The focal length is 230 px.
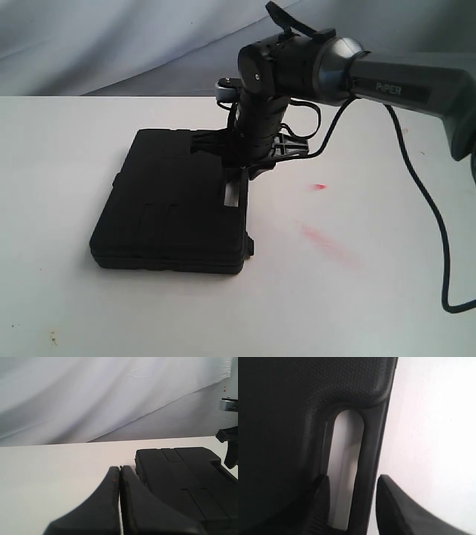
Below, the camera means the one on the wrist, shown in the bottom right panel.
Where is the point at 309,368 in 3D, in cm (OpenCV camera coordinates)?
(-2.8, -4.6, 13.2)

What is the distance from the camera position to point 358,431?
186 mm

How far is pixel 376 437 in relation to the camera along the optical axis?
0.150 meters

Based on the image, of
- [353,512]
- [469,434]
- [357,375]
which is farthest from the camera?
[469,434]

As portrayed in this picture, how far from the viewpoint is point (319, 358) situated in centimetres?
13.1

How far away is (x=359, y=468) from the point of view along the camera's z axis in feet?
0.501

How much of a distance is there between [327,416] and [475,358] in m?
0.122

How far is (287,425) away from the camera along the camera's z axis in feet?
0.451

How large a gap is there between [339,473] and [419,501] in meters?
0.070

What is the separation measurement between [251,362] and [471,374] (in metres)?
0.157

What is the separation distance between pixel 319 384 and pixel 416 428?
0.293 ft

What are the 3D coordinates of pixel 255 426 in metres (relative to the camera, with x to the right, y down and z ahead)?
(-0.062, -0.012, 0.139)

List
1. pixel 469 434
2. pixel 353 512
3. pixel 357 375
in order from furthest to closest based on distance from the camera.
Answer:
pixel 469 434, pixel 353 512, pixel 357 375

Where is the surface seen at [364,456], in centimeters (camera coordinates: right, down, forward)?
(0.5, 0.7, 15.1)

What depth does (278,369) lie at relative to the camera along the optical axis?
13.4 centimetres

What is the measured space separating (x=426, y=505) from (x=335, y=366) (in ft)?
0.432

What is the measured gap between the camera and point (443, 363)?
0.580 ft

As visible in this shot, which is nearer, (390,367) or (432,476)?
(390,367)

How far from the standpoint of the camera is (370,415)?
147mm

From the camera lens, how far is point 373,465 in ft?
0.501

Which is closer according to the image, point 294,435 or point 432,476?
point 294,435

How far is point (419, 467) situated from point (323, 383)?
105 mm

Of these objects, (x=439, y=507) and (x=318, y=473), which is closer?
(x=318, y=473)
